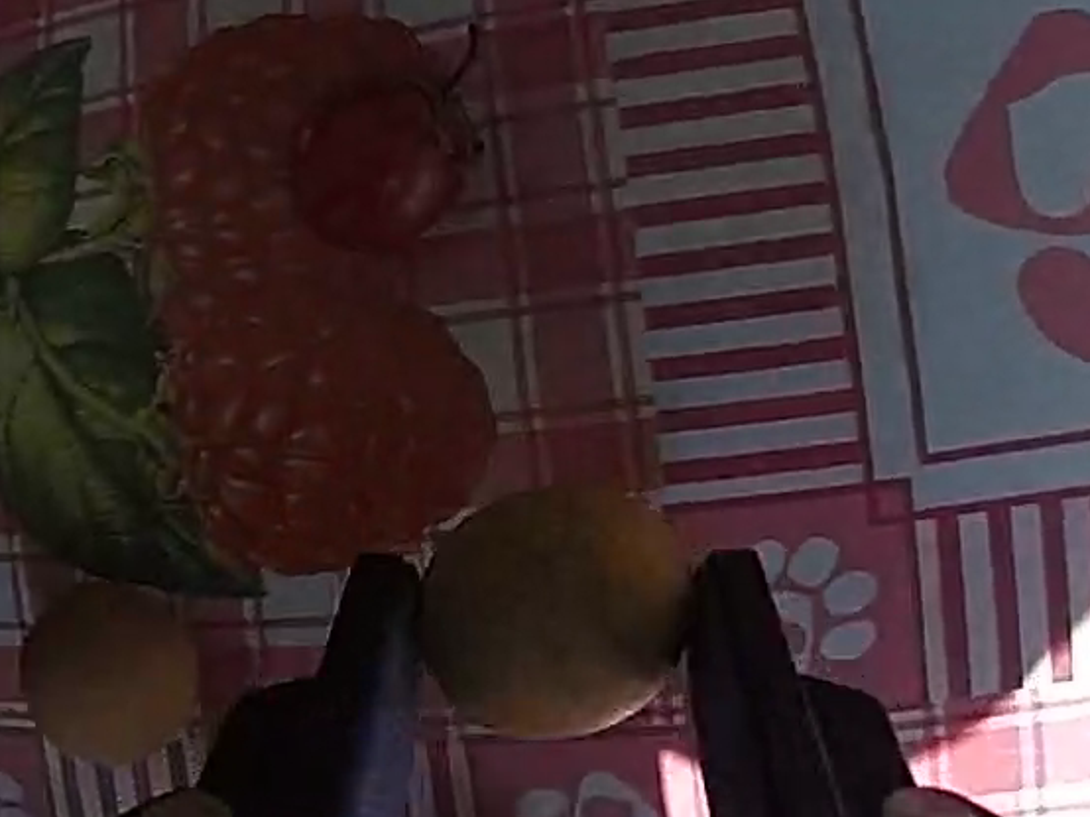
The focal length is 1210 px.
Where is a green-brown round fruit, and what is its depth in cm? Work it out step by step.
Pixel: (551, 611)
Edge pixels: (423, 612), (683, 612)
Span in the image = 683 - 423 = 260 px
Real span: about 2.5 cm
Distance from the camera = focal length * real span / span in the image = 1210 * 2.5 / 260 = 11.6 cm
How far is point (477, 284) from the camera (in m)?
0.152
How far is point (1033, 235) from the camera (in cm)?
13.8
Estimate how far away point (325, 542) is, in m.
0.154
